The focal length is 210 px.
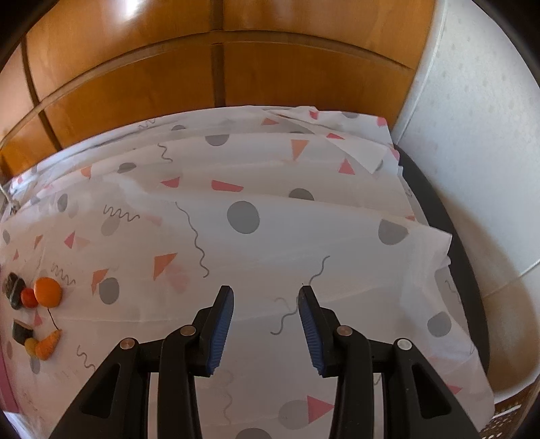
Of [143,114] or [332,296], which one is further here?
[143,114]

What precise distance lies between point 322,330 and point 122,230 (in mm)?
238

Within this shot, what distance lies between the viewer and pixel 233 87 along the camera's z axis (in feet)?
0.923

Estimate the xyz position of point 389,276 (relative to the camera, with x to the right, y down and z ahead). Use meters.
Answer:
(0.122, 0.039, 0.174)

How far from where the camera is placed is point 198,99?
0.948ft

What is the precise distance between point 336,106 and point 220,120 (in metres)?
0.223

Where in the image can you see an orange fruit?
(48,292)

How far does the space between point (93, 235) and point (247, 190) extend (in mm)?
210

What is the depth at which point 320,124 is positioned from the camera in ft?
0.924

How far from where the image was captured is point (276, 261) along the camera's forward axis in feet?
0.628

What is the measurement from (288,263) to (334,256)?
44 millimetres

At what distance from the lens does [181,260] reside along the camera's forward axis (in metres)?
0.192

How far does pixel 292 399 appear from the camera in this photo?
5.27 inches

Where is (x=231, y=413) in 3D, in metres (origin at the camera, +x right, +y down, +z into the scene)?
(-0.029, 0.148, 0.125)

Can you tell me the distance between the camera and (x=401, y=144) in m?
0.378

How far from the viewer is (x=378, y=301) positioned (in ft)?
0.576

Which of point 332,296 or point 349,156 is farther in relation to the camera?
point 349,156

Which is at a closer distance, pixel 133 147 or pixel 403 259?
pixel 403 259
